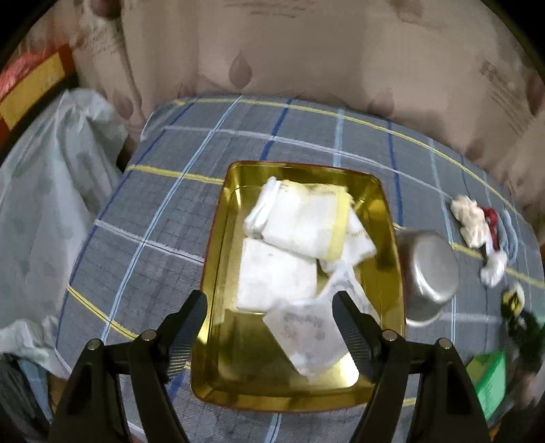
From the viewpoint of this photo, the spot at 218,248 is 19.4 centimetres away.
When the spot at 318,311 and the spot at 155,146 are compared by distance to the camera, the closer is the spot at 318,311.
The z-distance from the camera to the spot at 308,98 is 35.2 centimetres.
